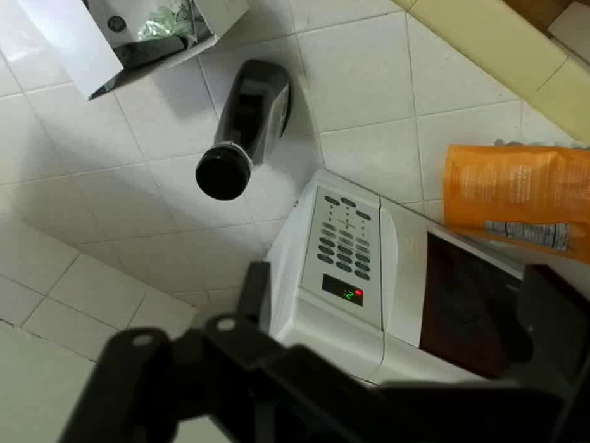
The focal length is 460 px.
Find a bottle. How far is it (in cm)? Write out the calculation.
Location: (254, 111)
Edge pixels: (219, 120), (271, 142)
Size in the image = sqrt((271 - 219)^2 + (142 - 120)^2) = 56 px
Actual size ≈ 5.0 cm
Distance from the camera = focal length * actual size / size in the image = 460 * 5.0 / 56 = 41.1 cm
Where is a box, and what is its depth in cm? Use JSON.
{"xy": [77, 57], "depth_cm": 36.9}
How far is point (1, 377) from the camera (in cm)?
42.1
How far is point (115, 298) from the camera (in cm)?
66.2
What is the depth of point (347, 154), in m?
0.540
